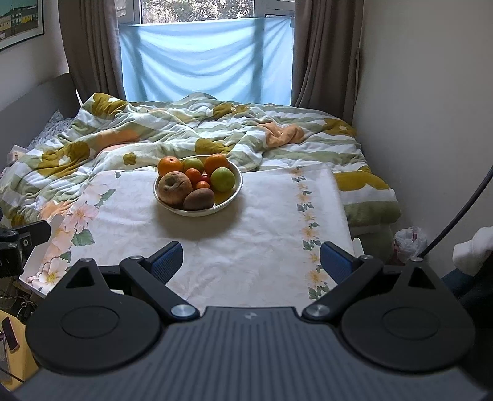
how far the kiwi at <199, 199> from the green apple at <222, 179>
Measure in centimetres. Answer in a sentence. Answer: Taking depth into account, the kiwi at <199, 199> and the green apple at <222, 179> are 7.9 centimetres apart.
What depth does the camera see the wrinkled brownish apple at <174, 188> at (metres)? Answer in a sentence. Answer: The range from the camera to the wrinkled brownish apple at <174, 188> is 0.424 metres.
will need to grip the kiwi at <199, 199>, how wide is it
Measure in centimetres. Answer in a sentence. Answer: A gripper closing on the kiwi at <199, 199> needs an opening of about 4.0 centimetres.
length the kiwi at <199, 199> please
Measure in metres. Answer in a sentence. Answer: At full length, the kiwi at <199, 199> measures close to 0.057 metres.
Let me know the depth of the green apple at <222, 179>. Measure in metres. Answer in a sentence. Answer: Relative to the camera, the green apple at <222, 179> sits at a depth of 0.483 metres.
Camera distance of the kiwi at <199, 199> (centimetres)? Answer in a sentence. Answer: The z-distance from the camera to the kiwi at <199, 199> is 42.7 centimetres.
